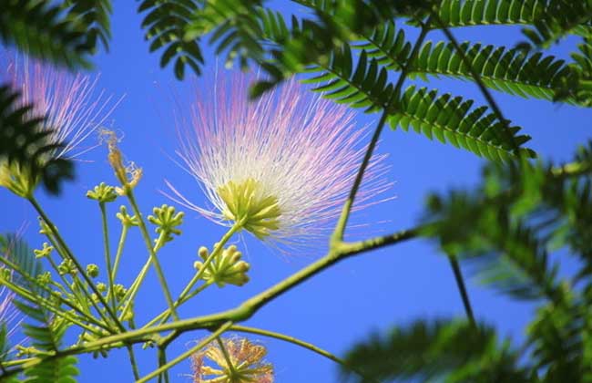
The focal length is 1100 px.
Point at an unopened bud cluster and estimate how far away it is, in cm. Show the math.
Position in the image: (224, 267)
Edges: (193, 263), (247, 271)
Apparent span = √((247 - 193)² + (271 - 263)²) = 55 px
True span ≈ 1.7 cm
Depth = focal length · true span / apparent span = 1100 · 1.7 / 55 = 34.0 cm
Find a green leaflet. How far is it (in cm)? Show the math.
Position in the image: (455, 124)
Edges: (399, 104), (532, 151)
Apparent span = √((532 - 399)² + (151 - 104)²) = 141 px
True span ≈ 4.3 cm
Depth = focal length · true span / apparent span = 1100 · 4.3 / 141 = 33.5 cm
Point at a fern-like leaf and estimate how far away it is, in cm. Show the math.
Position in the image: (496, 68)
Edges: (418, 56), (573, 76)
Apparent span = √((573 - 418)² + (76 - 56)²) = 156 px
True span ≈ 4.7 cm
Depth = focal length · true span / apparent span = 1100 · 4.7 / 156 = 33.1 cm
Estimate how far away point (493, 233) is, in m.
0.20
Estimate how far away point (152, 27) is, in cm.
25.5
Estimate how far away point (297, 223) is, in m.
0.41
